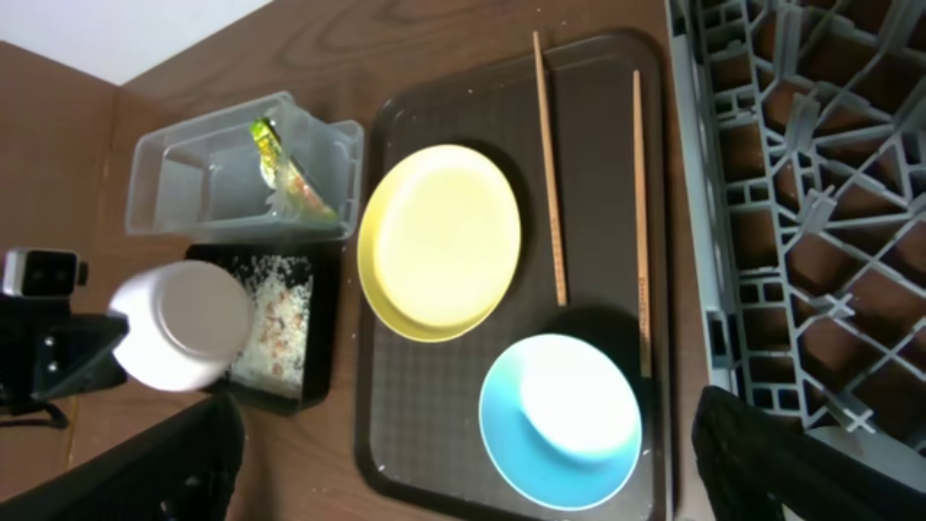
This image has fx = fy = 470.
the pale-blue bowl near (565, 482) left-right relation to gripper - right
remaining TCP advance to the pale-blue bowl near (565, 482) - 17 cm
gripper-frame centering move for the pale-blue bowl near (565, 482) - right 8 cm; down 22 cm
